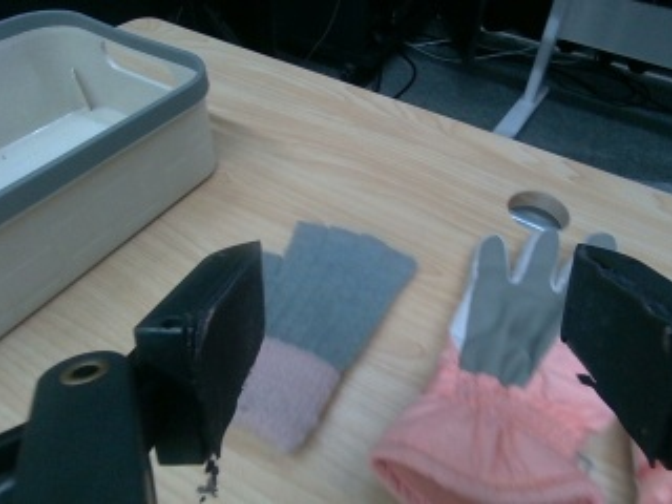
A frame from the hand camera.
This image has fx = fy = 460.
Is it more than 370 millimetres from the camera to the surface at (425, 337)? no
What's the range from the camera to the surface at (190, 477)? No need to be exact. 236 millimetres
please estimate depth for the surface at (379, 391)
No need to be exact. 263 millimetres
